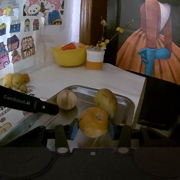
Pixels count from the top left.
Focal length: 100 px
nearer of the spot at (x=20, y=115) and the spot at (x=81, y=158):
spot at (x=81, y=158)
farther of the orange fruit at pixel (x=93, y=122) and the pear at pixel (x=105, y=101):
pear
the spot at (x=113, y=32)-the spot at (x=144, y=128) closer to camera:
spot at (x=144, y=128)
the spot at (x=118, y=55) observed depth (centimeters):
75.6
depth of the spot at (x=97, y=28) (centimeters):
59.6
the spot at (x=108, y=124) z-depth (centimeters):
12.3
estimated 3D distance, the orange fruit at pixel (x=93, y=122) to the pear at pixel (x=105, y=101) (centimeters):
9.0
